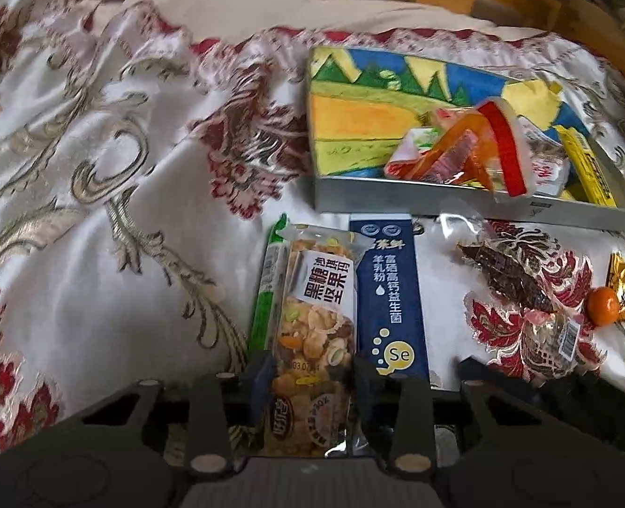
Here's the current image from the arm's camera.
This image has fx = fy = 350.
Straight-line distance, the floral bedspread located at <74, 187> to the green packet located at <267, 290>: 13.1 cm.
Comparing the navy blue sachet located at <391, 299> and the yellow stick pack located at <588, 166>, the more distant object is the yellow stick pack.
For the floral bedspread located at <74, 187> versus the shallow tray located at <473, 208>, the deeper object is the shallow tray.
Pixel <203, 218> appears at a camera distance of 20.2 cm.
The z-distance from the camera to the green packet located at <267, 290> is 18.6 cm.
